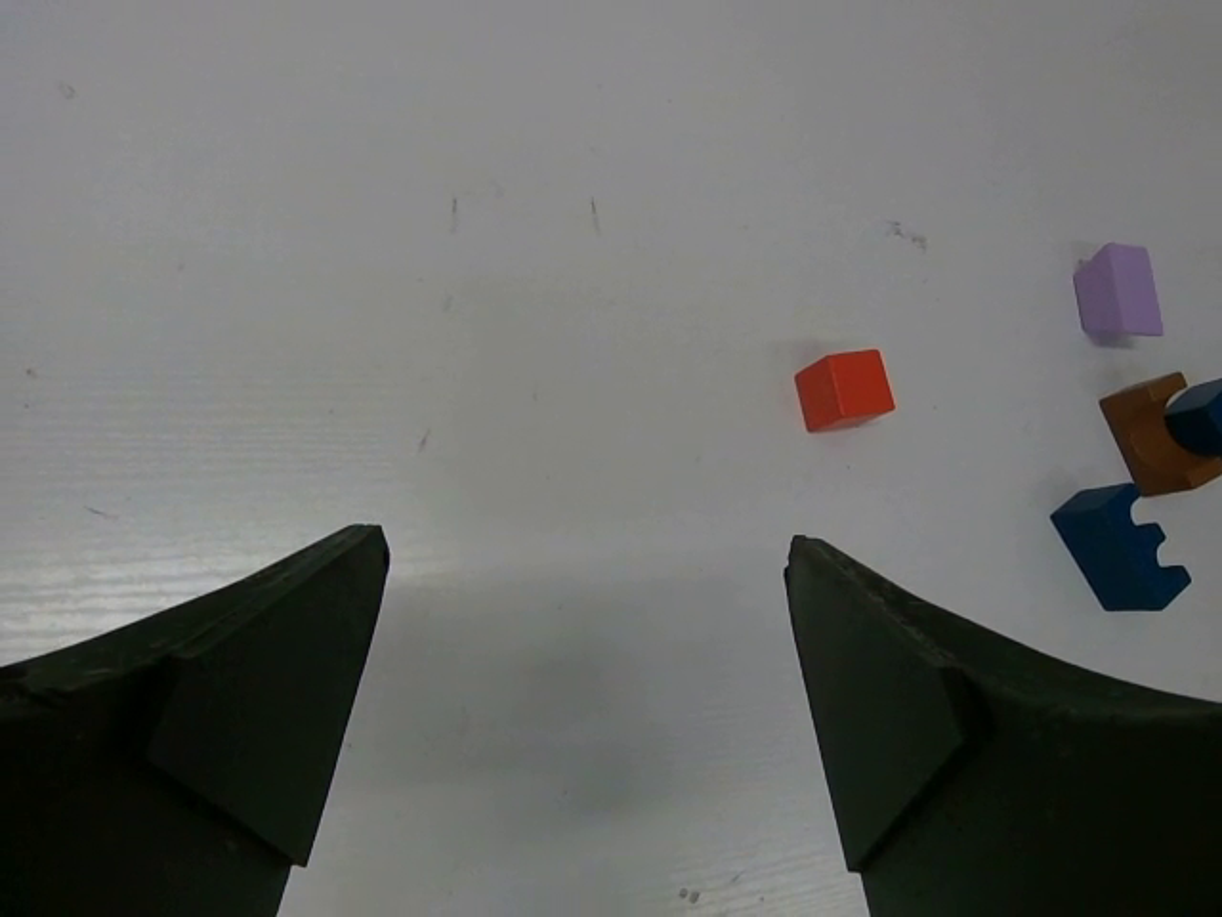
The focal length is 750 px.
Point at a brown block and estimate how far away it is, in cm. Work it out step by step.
Location: (1159, 467)
Opposite edges: (1138, 384), (1185, 489)
Apparent size = √((1185 - 1138)² + (489 - 384)²) = 115 px
Actual size ≈ 6.0 cm
Depth = focal length × actual size / apparent size = 750 × 6.0 / 115 = 39.1 cm
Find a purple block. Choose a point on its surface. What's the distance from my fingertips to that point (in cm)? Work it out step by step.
Where the fingertips would meet: at (580, 549), depth ≈ 14.9 cm
Purple block: at (1117, 297), depth ≈ 40.4 cm
Forward = object depth - fingertip depth = 40.4 - 14.9 = 25.5 cm
Right of the fingertips ≈ 28.2 cm
Down from the fingertips ≈ -10.8 cm
Distance = √(forward² + right² + down²) = √(25.5² + 28.2² + (-10.8)²) = 39.5 cm
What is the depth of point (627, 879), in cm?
29.3
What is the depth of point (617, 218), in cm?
34.8
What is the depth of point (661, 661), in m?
0.314
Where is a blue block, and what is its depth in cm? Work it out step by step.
Location: (1114, 549)
Opposite edges: (1085, 490), (1157, 610)
Apparent size = √((1157 - 1085)² + (610 - 490)²) = 140 px
Actual size ≈ 6.6 cm
Depth = focal length × actual size / apparent size = 750 × 6.6 / 140 = 35.4 cm
